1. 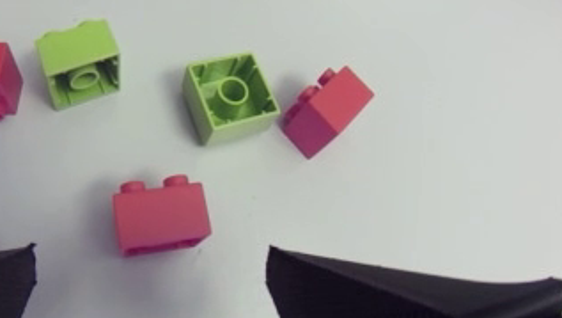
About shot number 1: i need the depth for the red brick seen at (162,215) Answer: 0.129 meters
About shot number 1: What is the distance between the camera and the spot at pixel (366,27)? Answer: 0.242 meters
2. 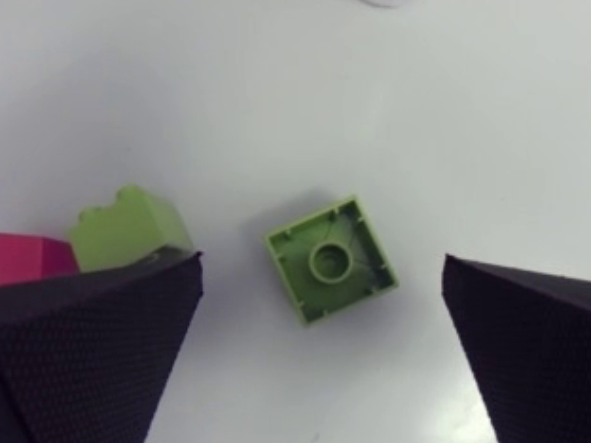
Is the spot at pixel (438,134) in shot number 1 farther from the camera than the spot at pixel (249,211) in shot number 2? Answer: yes
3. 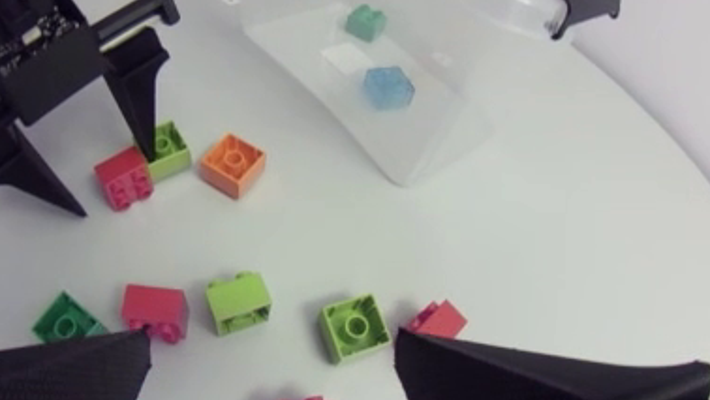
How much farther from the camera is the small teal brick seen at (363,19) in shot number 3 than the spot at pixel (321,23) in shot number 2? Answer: 0.069 meters
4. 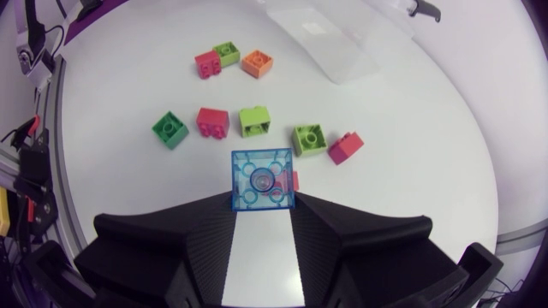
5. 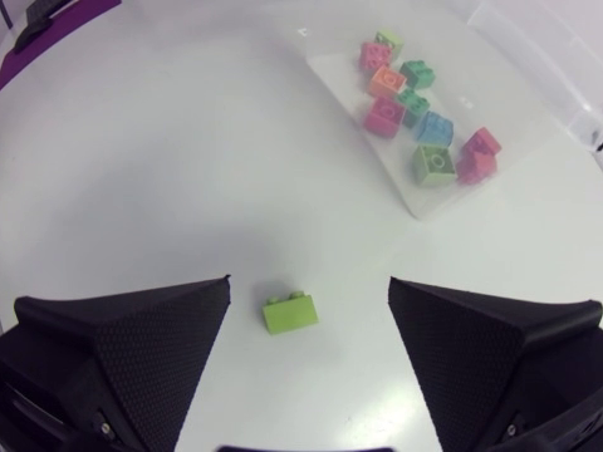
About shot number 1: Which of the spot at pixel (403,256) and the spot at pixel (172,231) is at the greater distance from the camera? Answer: the spot at pixel (403,256)
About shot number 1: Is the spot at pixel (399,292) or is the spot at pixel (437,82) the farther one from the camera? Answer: the spot at pixel (437,82)
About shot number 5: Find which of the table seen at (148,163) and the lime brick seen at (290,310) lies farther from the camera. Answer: the table
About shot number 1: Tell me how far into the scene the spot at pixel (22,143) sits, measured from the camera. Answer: 0.146 meters
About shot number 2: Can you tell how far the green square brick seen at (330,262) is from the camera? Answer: 0.134 meters
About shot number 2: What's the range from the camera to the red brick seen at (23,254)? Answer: 0.126 meters
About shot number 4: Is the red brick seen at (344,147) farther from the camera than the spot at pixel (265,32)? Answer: no
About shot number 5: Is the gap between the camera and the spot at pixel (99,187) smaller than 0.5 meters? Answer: yes
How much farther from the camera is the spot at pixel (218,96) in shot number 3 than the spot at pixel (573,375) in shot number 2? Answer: 0.275 meters
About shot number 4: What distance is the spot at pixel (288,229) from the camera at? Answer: 0.193 meters
